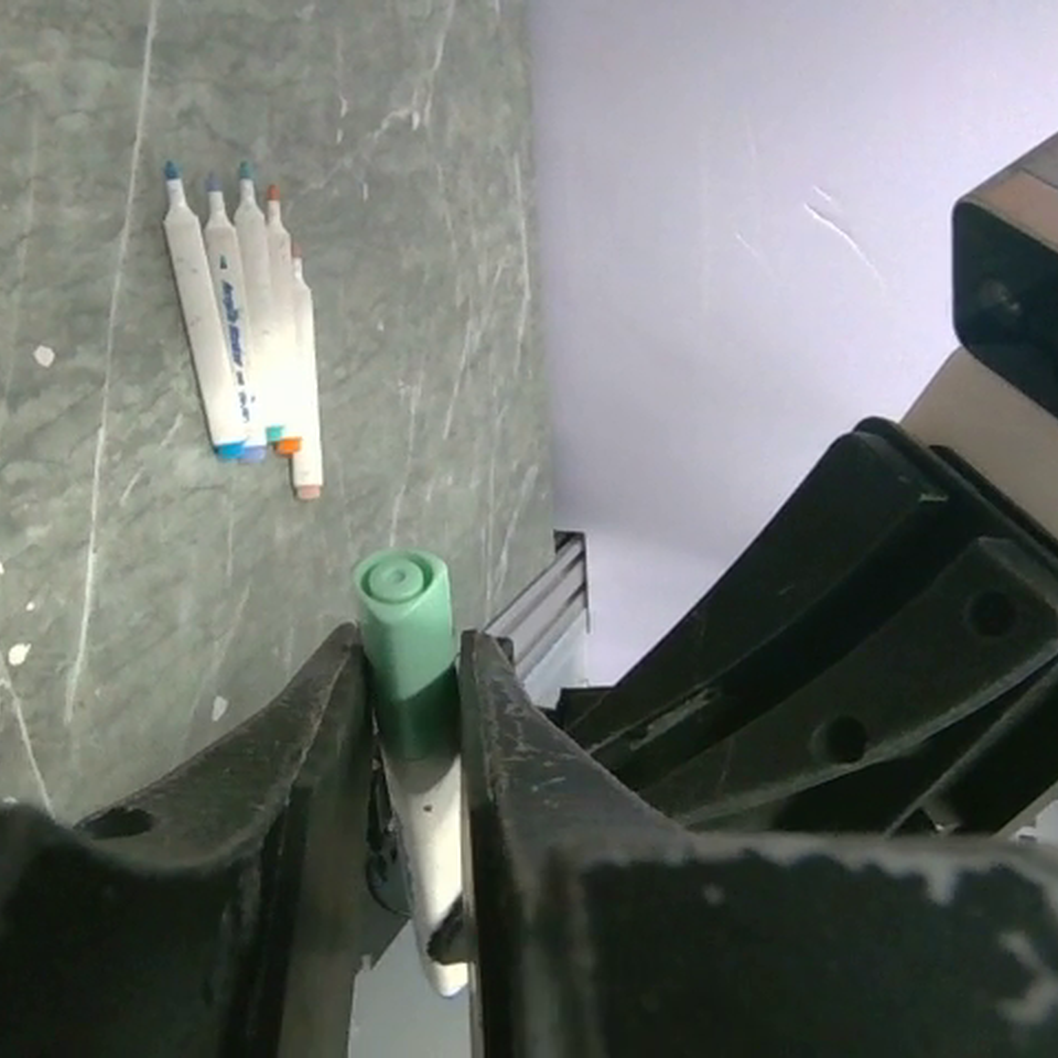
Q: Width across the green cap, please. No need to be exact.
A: about 1 cm
